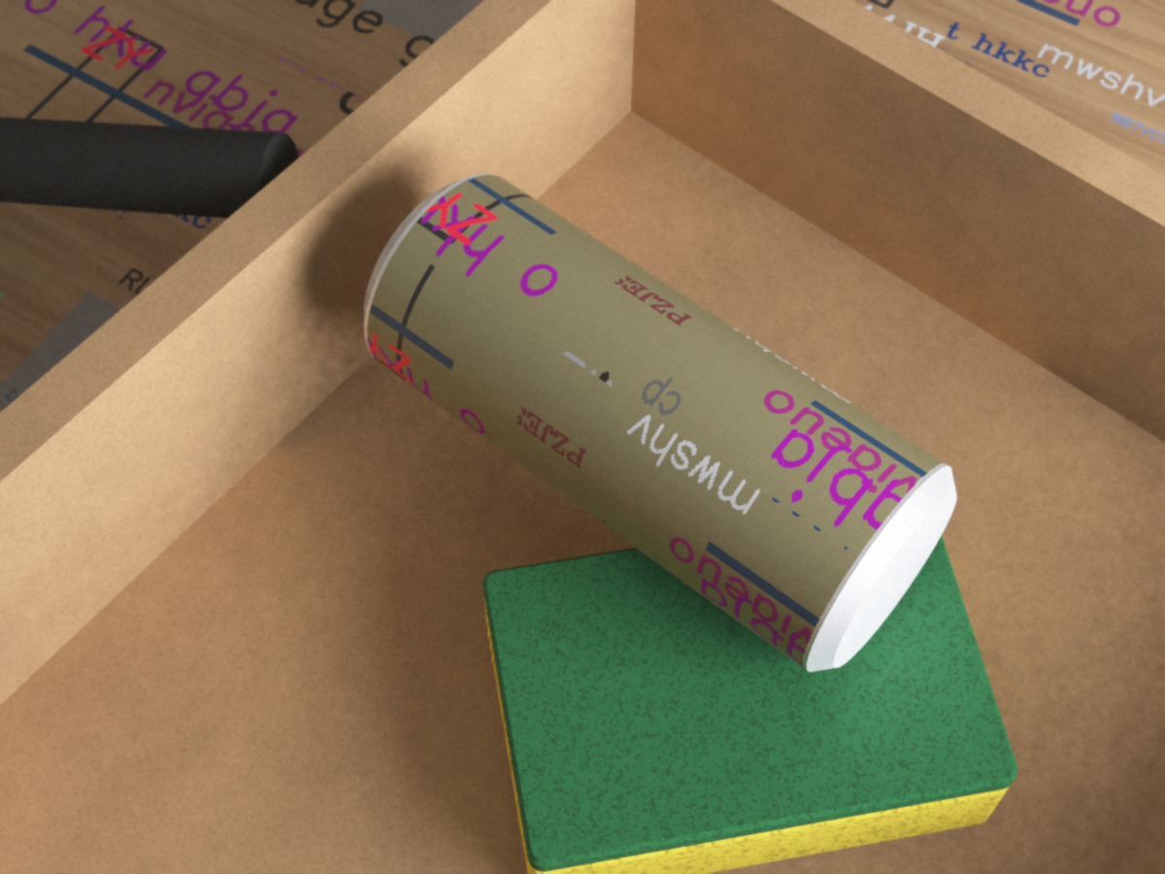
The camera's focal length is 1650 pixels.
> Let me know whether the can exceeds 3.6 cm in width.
Yes
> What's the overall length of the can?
13.8 cm
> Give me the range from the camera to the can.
34.5 cm
